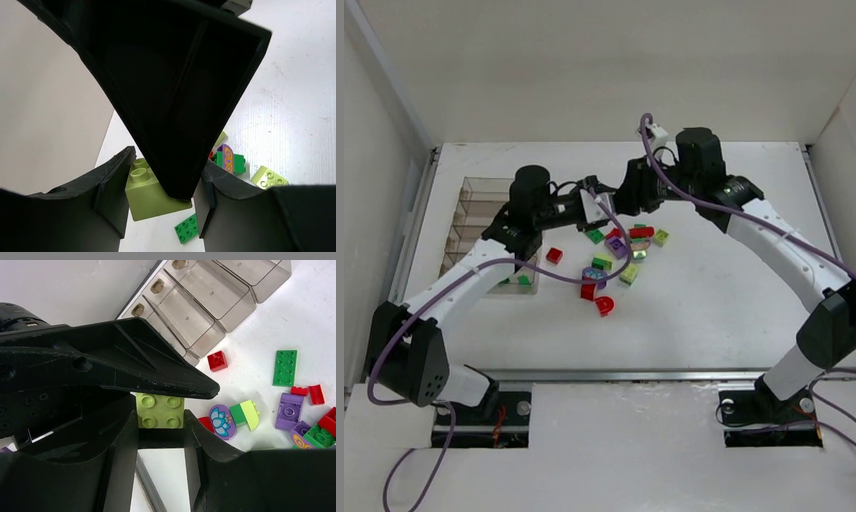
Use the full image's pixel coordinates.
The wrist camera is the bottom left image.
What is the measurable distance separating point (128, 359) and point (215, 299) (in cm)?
40.7

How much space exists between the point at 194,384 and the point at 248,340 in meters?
0.331

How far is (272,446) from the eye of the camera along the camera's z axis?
0.346m

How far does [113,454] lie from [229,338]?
1.316ft

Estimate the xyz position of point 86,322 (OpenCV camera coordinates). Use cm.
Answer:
(-28.3, -22.2, 70.6)

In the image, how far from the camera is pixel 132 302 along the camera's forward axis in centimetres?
63.7

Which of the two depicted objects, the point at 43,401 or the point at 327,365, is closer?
the point at 43,401

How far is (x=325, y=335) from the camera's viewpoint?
335mm

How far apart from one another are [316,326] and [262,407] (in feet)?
0.527

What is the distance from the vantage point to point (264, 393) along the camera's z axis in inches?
14.56

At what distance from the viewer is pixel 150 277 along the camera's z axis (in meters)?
0.614

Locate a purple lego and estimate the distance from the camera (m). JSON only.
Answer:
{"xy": [288, 410], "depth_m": 0.326}

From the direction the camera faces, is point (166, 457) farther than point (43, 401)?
Yes

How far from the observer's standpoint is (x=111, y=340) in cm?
13.8

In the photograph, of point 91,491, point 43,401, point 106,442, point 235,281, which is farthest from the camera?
point 235,281

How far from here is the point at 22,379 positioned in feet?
0.318

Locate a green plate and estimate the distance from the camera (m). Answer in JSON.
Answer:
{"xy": [284, 367], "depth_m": 0.351}

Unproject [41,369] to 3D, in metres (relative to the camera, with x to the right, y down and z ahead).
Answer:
(-0.062, -0.009, 0.099)

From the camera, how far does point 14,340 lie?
0.093m
